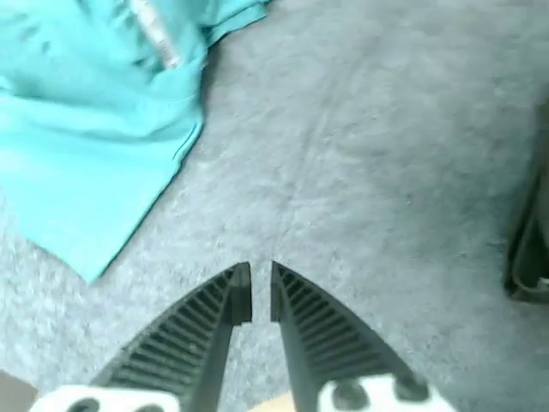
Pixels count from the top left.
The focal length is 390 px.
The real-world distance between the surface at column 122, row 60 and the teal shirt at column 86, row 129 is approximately six centimetres.
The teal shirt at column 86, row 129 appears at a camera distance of twenty-five centimetres.
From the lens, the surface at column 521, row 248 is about twenty-three centimetres away.
